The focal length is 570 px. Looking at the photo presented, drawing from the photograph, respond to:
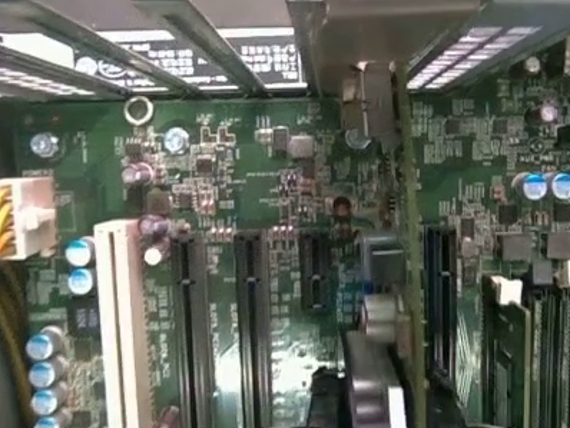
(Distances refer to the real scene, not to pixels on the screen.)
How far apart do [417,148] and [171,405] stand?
0.12 metres

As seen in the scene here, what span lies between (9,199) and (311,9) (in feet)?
0.40

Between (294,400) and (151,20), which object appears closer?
(151,20)

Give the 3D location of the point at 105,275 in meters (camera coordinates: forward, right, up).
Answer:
(0.179, -0.054, -0.019)

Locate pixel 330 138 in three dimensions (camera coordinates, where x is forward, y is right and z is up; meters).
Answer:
(0.182, 0.015, 0.025)

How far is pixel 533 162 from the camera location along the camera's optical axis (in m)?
0.18

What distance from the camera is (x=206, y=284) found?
0.19m

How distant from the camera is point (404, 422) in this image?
0.363 ft

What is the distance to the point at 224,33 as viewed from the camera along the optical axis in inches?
3.86

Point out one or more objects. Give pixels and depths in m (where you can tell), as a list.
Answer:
- gpu (390,295)
- motherboard (224,181): 0.186 m
- memory stick (510,351): 0.165 m

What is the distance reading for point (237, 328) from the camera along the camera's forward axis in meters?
0.19

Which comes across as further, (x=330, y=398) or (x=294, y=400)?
(x=294, y=400)

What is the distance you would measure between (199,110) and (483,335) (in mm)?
119

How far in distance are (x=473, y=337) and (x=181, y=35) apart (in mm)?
138

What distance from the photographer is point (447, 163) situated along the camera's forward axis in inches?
7.08

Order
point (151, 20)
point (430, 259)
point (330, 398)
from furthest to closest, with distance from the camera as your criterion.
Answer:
point (430, 259) > point (330, 398) > point (151, 20)

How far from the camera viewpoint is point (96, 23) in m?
0.09

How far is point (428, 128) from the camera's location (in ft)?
0.59
